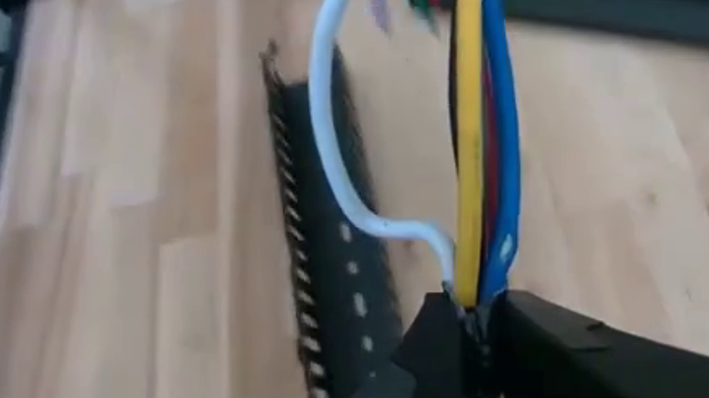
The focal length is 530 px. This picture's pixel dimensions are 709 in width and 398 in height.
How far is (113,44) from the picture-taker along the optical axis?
48.5cm

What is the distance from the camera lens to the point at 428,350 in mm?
76

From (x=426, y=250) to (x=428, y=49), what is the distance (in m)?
0.160

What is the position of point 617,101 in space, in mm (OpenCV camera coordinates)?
(176, -66, 337)

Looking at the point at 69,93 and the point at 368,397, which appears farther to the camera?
the point at 69,93

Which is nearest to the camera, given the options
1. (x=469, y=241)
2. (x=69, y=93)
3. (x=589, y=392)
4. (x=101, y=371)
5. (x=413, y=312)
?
(x=589, y=392)

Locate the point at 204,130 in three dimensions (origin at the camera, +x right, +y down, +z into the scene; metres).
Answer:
(-0.112, -0.051, 0.418)

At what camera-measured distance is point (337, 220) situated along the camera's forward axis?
35.4 cm

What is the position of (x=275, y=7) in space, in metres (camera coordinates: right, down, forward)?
(-0.064, -0.159, 0.456)

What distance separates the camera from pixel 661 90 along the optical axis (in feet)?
1.088

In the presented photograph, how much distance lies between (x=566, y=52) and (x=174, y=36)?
0.321 meters

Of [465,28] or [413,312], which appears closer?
[465,28]

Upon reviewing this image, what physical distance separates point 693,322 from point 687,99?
0.148 m

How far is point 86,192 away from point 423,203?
258 millimetres

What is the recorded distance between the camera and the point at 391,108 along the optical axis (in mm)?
383

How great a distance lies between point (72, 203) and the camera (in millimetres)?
420

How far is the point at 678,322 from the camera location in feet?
0.885

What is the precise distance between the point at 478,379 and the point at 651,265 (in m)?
0.249

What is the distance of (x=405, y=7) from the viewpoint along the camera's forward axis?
1.376 feet

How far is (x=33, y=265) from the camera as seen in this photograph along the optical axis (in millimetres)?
405

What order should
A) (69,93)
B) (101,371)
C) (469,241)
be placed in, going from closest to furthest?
(469,241) < (101,371) < (69,93)

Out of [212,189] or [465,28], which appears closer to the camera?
[465,28]

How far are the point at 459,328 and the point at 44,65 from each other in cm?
51.8
